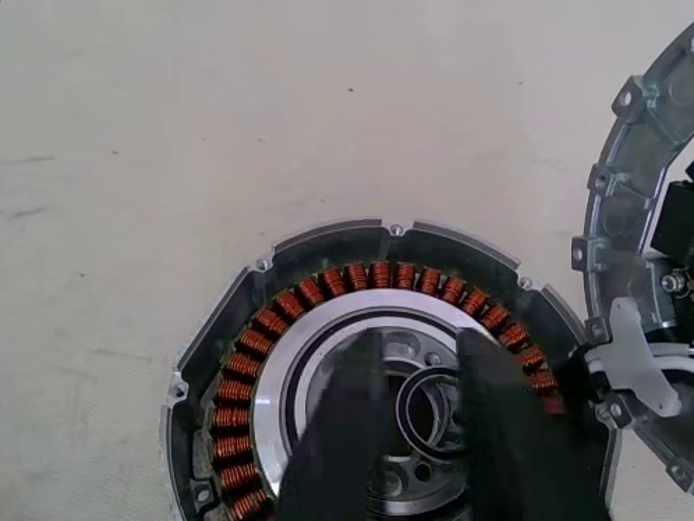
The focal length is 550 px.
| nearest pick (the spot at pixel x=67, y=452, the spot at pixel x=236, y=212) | the spot at pixel x=67, y=452 |
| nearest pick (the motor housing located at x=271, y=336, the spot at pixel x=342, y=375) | the spot at pixel x=342, y=375 |
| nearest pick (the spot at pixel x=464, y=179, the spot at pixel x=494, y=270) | the spot at pixel x=494, y=270 |
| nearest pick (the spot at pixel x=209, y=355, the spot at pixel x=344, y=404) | the spot at pixel x=344, y=404 |
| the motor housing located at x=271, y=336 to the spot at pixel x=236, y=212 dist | 0.059 meters |
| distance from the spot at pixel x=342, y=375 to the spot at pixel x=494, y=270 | 0.064 meters |
